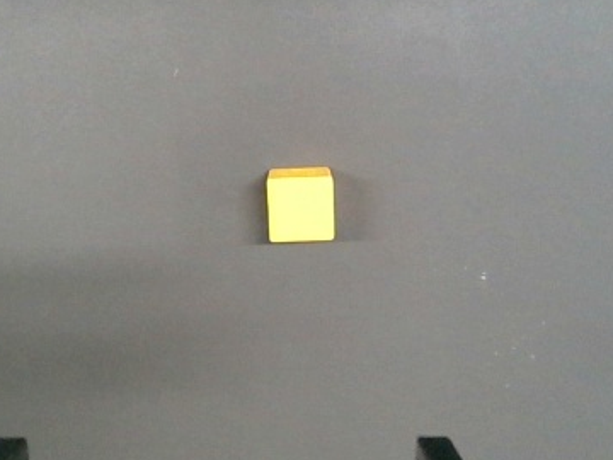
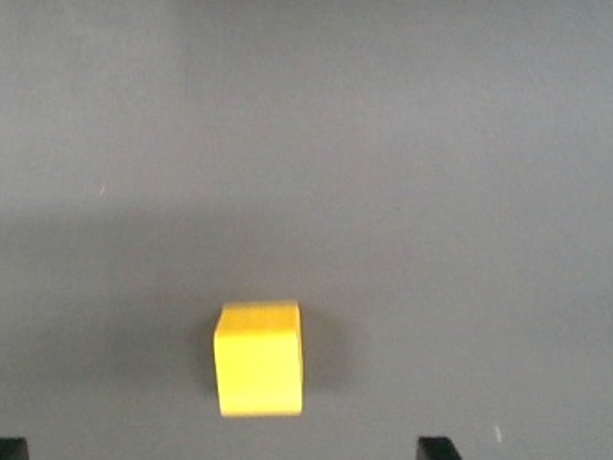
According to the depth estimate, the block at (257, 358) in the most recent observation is 38.6 cm from the camera.
